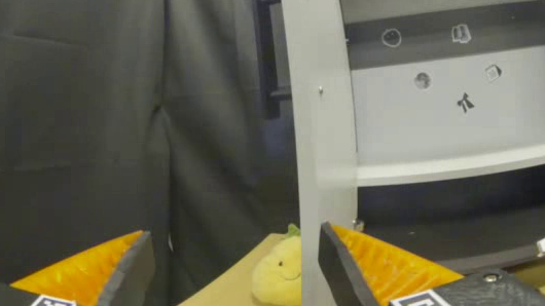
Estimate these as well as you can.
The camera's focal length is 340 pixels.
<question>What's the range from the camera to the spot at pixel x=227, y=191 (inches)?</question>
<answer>46.7 in</answer>
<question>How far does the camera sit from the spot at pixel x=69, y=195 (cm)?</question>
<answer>88.6 cm</answer>
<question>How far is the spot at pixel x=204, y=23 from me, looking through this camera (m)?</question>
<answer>1.083 m</answer>
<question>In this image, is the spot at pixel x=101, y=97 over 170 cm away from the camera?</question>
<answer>no</answer>
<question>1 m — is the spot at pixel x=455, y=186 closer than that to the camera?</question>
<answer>yes</answer>
